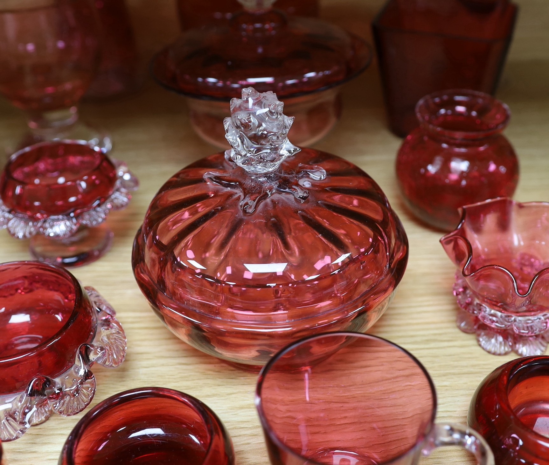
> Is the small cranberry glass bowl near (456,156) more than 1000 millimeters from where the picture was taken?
No.
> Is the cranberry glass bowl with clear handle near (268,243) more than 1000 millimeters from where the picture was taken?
No.
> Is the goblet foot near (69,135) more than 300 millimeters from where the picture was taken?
Yes.
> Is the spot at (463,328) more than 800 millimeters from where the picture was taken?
No.
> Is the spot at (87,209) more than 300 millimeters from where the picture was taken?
Yes.
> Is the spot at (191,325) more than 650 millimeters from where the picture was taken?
No.
